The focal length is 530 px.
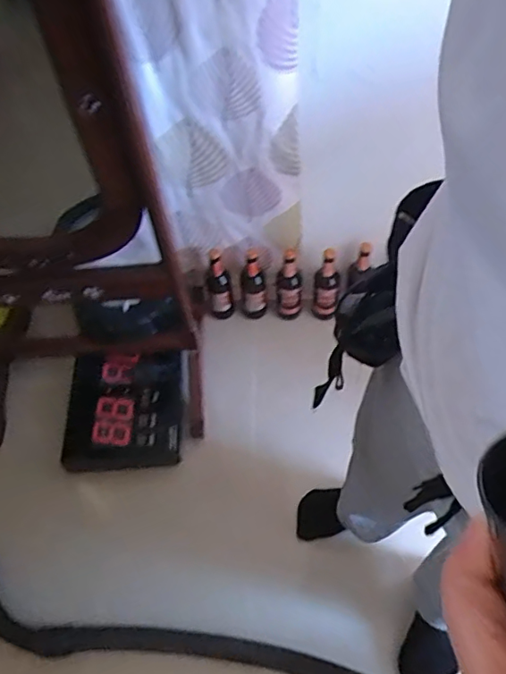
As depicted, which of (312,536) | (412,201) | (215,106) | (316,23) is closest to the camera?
(412,201)

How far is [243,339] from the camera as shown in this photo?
3.907 ft

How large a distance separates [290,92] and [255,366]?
553 millimetres

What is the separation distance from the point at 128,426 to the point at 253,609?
0.403 m

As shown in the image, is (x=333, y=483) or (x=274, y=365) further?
(x=274, y=365)

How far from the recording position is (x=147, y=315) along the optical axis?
3.505 ft

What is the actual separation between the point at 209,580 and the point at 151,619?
0.117 m

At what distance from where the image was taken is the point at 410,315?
328 millimetres

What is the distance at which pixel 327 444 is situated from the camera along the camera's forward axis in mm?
1081

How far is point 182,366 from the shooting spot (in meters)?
1.115

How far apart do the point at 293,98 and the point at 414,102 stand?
0.877ft

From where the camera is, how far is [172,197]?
102.8 centimetres

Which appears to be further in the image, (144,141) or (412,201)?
(144,141)

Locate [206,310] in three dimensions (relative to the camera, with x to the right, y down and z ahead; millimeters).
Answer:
(-110, -62, 1238)

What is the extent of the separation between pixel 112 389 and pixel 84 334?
123 mm

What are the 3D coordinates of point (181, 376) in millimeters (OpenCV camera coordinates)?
(-150, 84, 1110)

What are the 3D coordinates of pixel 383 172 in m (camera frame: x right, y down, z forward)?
(0.259, -0.326, 1.048)

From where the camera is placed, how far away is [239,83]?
860mm

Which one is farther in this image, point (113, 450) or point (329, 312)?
point (329, 312)

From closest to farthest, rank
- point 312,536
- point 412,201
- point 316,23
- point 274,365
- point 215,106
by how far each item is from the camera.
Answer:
point 412,201
point 316,23
point 215,106
point 312,536
point 274,365

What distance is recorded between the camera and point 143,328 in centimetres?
107.9

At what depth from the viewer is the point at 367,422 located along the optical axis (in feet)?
2.169

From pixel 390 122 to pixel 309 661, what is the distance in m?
0.948
